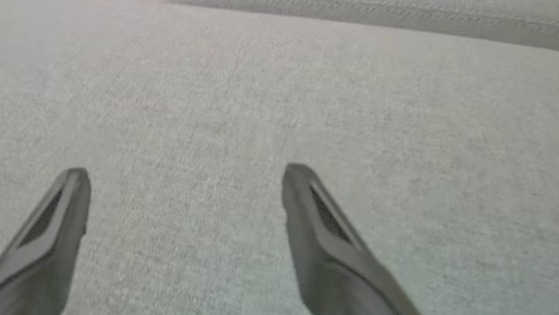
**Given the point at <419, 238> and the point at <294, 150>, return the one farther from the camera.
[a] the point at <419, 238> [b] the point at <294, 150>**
b

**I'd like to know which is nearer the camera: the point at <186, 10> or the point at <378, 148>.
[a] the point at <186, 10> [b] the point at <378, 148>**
b

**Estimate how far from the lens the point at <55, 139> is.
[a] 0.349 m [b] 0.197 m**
b

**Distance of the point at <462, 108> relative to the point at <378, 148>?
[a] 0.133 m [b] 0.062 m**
b

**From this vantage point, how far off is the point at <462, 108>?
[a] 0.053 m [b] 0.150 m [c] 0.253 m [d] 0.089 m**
c

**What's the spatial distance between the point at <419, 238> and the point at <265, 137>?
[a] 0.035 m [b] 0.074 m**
b

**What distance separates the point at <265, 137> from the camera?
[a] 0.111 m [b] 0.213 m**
b

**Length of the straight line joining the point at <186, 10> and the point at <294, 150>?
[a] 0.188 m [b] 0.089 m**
a

